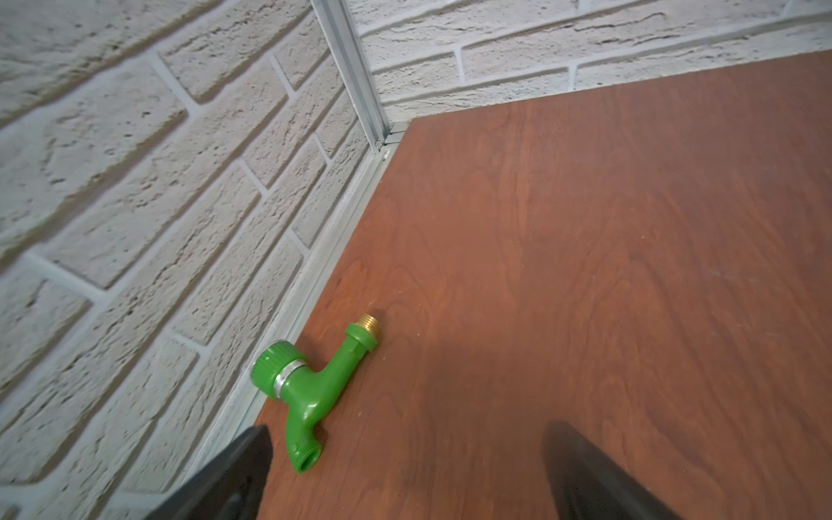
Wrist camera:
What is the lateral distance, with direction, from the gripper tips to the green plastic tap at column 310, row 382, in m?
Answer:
Just about 0.074 metres left.
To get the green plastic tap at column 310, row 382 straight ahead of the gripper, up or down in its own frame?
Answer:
Move down.
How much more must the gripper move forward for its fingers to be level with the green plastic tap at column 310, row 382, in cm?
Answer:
Still 9.3 centimetres.
